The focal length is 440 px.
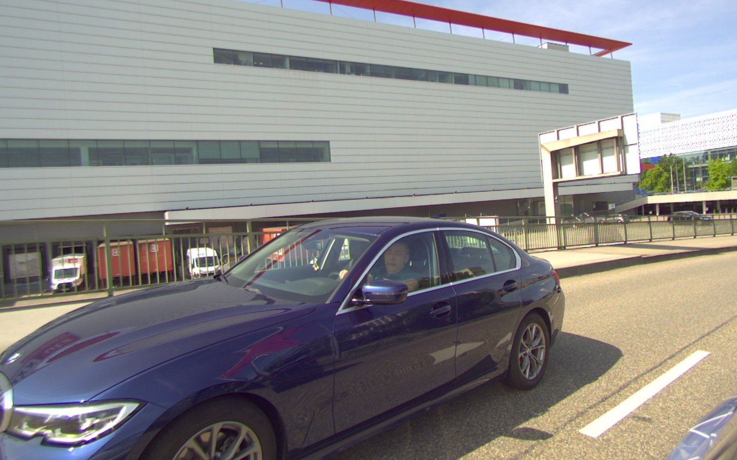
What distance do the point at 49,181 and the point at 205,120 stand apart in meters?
14.7

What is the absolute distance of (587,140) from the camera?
15.7 meters

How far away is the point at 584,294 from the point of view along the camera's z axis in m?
8.20

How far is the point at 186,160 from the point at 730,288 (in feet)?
142

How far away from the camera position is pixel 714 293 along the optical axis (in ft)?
27.8

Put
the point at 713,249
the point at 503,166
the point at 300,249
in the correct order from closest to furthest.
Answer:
1. the point at 300,249
2. the point at 713,249
3. the point at 503,166

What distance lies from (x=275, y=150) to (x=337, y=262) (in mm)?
45102

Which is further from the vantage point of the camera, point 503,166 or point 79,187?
point 503,166

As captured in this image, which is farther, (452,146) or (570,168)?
(452,146)

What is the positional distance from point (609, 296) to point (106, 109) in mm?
44439

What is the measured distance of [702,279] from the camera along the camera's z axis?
10.2 m

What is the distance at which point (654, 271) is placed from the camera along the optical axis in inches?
446

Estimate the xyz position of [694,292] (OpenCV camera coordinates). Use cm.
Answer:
(615, 113, 851)

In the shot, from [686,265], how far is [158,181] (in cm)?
4185

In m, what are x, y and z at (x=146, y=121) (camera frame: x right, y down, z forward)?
(-21.58, -10.12, 41.23)

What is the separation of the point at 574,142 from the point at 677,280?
24.6 feet

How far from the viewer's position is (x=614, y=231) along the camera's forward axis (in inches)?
739

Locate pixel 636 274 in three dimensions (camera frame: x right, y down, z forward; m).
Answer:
(6.42, 1.03, 10.76)

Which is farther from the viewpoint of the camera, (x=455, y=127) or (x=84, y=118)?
(x=455, y=127)

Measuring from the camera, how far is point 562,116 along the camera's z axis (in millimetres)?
70310

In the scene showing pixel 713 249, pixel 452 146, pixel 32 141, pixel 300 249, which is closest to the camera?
pixel 300 249

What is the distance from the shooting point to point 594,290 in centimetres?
868

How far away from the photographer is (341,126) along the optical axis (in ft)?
169
